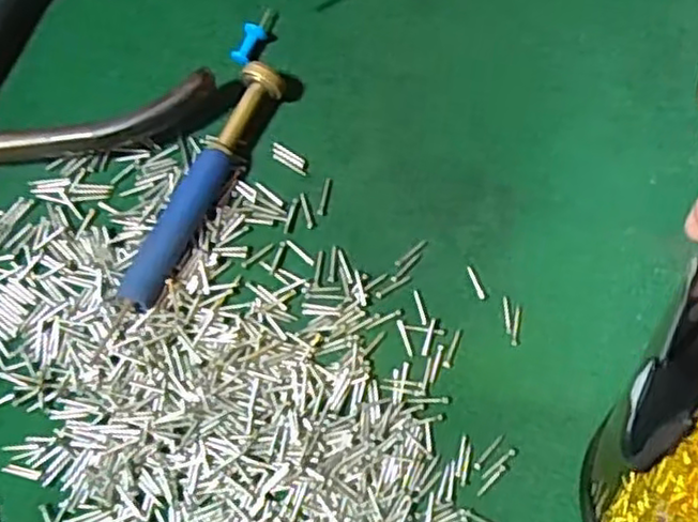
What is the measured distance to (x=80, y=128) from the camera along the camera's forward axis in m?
0.237

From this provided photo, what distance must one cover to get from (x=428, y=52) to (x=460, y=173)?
0.044 meters

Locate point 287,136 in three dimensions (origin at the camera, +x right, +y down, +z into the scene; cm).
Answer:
(-2.0, -4.1, 24.6)

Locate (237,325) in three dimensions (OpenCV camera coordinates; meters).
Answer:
(-0.035, 0.020, 0.231)

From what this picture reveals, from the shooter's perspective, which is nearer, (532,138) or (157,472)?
(157,472)

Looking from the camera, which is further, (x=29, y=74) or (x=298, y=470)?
(x=29, y=74)

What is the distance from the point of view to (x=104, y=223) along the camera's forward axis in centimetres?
24.0

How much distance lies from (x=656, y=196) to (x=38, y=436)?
0.680 feet

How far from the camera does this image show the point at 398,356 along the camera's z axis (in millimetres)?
230

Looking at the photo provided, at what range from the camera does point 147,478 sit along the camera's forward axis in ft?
0.728

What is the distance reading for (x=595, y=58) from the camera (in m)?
0.251

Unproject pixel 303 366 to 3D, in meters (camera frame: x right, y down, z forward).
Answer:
(-0.014, 0.032, 0.228)

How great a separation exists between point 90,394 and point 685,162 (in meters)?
0.202

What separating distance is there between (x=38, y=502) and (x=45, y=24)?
0.523 feet

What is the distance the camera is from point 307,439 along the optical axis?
0.729ft

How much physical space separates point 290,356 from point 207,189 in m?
0.059

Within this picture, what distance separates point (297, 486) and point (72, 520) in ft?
0.222

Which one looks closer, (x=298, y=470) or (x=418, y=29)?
(x=298, y=470)

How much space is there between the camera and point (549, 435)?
22.4 centimetres

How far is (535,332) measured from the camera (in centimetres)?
23.2

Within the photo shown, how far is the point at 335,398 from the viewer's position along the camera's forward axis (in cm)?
22.6
